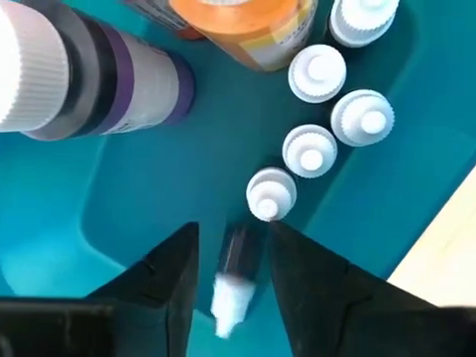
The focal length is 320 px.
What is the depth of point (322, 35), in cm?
12.0
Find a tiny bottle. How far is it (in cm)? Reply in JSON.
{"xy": [308, 152], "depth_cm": 10.4}
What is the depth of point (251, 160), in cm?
15.0
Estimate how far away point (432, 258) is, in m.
0.14
